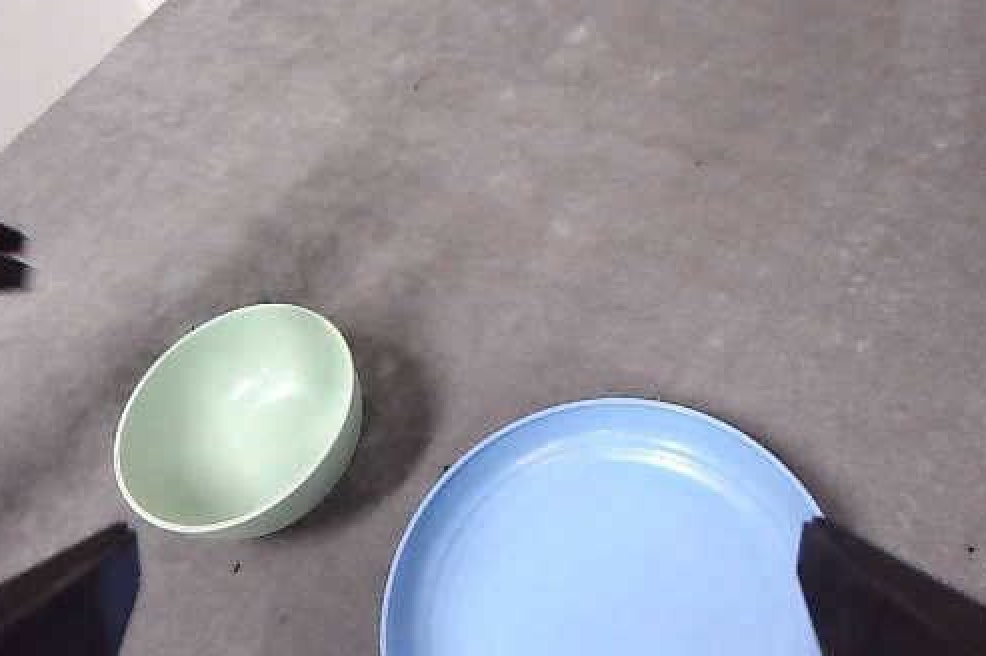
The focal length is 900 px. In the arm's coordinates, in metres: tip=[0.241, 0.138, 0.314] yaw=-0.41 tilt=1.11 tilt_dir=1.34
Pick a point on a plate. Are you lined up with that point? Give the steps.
Plate: at (615, 607)
Where the gripper would land, going straight down: below the image
Gap right in the image ≈ -0.027 m
Gap up in the image ≈ 0.114 m
Image right, in the arm's axes = (cos(yaw), sin(yaw)) = (cos(-0.41), sin(-0.41)) = (0.917, -0.399)
Image up, in the arm's axes = (-sin(yaw), cos(yaw)) = (0.399, 0.917)
Move = gap right × image right + gap up × image up = -0.027 × (0.917, -0.399) + 0.114 × (0.399, 0.917) = (0.021, 0.115) m
Goal = tip + move = (0.241, 0.138) + (0.021, 0.115) = (0.262, 0.253) m
Length of the move = √(0.021² + 0.115²) = 0.117 m
Lined up (within 0.02 m)? 0.117 ≥ 0.02, so no
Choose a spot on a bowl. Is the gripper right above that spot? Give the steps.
Bowl: at (241, 419)
Where the gripper would land, going straight down: below the image
Gap right in the image ≈ -0.233 m
Gap up in the image ≈ 0.250 m
Image right, in the arm's axes = (cos(yaw), sin(yaw)) = (cos(-0.41), sin(-0.41)) = (0.917, -0.399)
Image up, in the arm's axes = (-sin(yaw), cos(yaw)) = (0.399, 0.917)
Move = gap right × image right + gap up × image up = -0.233 × (0.917, -0.399) + 0.250 × (0.399, 0.917) = (-0.114, 0.322) m
Goal = tip + move = (0.241, 0.138) + (-0.114, 0.322) = (0.127, 0.460) m
Length of the move = √((-0.114)² + 0.322²) = 0.342 m
Lined up (within 0.02 m)? 0.342 ≥ 0.02, so no
